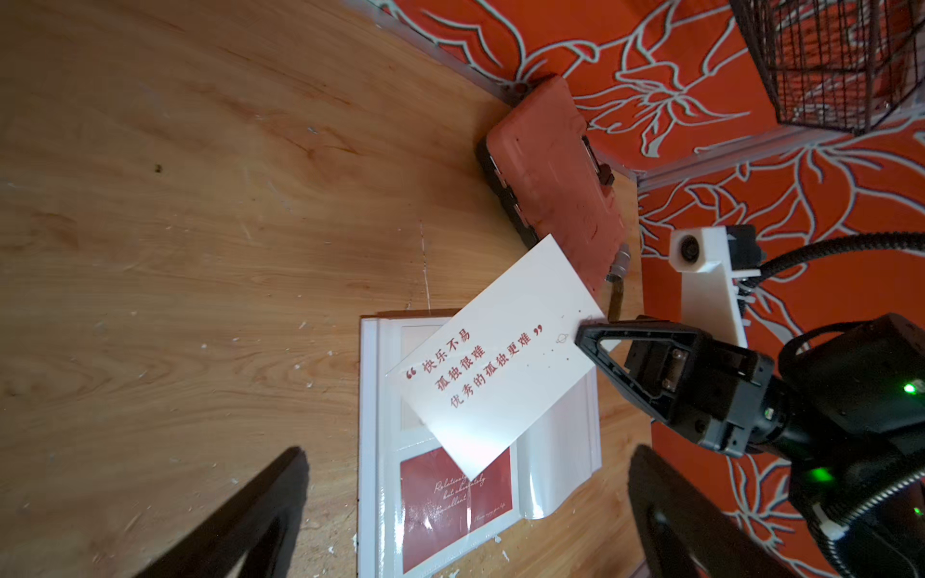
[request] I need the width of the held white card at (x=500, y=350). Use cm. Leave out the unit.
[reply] 9.6
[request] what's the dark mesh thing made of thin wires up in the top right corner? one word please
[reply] basket
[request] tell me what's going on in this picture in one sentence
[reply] a black robot gripper is holding a white card with red chinese text above an open white box or folder on a wooden table, with an orange floral-patterned surface behind it.
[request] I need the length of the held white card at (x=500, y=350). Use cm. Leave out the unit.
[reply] 15.0
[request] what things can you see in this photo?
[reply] there's a white card with chinese writing, a black robot gripper, an open white box or folder, a reddish case, a wire basket, a wooden table and an orange patterned backdrop.
